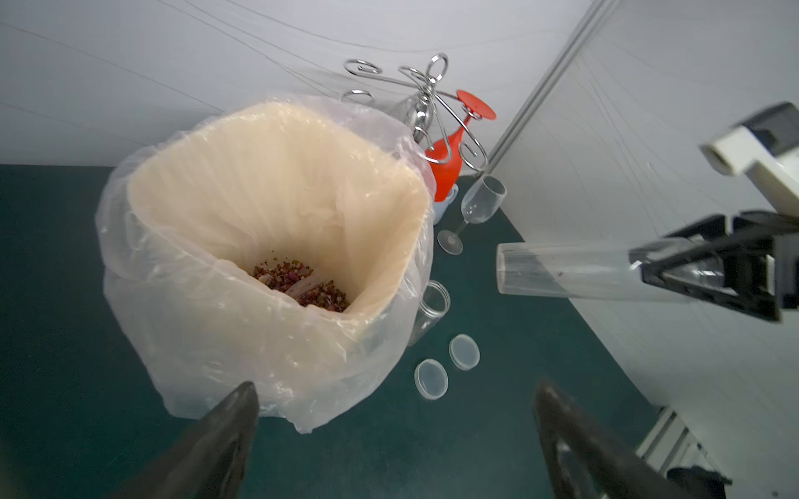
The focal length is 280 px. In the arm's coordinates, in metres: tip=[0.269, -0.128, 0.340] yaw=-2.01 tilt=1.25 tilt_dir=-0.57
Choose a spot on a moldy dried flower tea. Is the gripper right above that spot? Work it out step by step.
Moldy dried flower tea: at (326, 296)
Spot straight below the gripper: (292, 485)
Offset right in the image ≈ -0.003 m
Offset up in the image ≈ 0.217 m
Image right, in the arm's axes = (cos(yaw), sin(yaw)) = (cos(-2.01), sin(-2.01)) = (-0.425, -0.905)
Image up, in the arm's axes = (-sin(yaw), cos(yaw)) = (0.905, -0.425)
Move = offset right × image right + offset up × image up = -0.003 × (-0.425, -0.905) + 0.217 × (0.905, -0.425) = (0.198, -0.090) m
New position = tip + move = (0.269, -0.128) + (0.198, -0.090) = (0.467, -0.218) m
Distance to move = √(0.198² + (-0.090)²) = 0.217 m
Lined up (within 0.02 m)? 0.217 ≥ 0.02, so no
